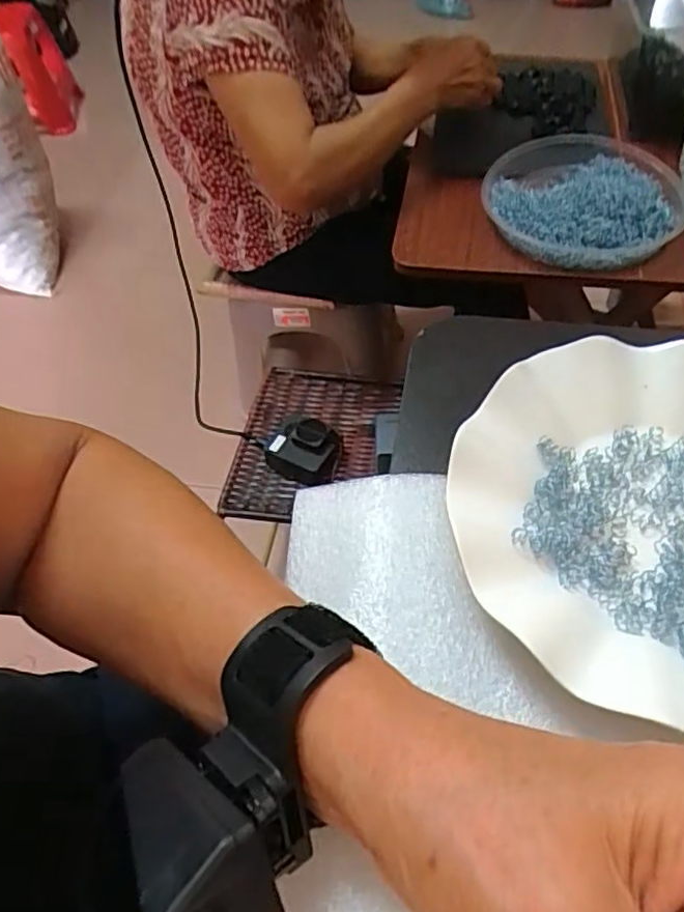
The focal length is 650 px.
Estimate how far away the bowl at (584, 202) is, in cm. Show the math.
Opposite edges: (482, 202), (683, 203)
Actual size ≈ 24.3 cm
Size in the image = √((683 - 482)² + (203 - 202)²) = 201 px
Depth = focal length · actual size / size in the image = 650 · 24.3 / 201 = 78.6 cm
